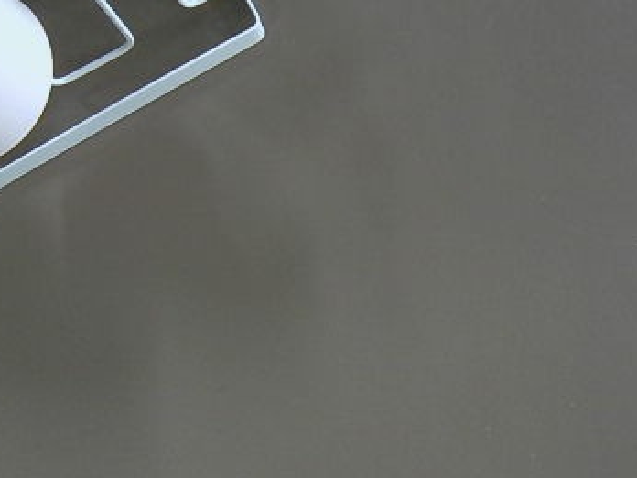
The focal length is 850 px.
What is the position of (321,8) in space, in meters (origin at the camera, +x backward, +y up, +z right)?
(-0.434, 0.115, 0.002)

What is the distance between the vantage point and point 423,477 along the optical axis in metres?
0.386

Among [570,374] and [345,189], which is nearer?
[570,374]

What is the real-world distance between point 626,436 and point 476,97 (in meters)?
0.176

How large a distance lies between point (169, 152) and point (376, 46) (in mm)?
115

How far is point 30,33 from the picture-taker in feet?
1.131

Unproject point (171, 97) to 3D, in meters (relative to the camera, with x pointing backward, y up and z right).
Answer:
(-0.434, 0.070, -0.073)

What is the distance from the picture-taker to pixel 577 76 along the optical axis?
1.353 feet

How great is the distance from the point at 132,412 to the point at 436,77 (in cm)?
21.8

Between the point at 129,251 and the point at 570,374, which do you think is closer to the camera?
the point at 570,374

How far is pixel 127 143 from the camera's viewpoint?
0.432 m

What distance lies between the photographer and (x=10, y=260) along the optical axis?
1.404 feet

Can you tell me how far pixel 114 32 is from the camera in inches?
17.36

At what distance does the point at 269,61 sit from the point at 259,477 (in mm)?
202

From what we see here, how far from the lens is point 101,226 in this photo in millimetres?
426

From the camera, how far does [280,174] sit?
0.420m

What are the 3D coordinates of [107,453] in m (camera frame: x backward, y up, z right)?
(-0.405, -0.101, -0.099)

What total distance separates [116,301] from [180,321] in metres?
0.033

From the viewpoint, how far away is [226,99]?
0.431 meters

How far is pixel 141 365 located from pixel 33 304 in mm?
61

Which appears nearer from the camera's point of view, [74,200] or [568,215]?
[568,215]
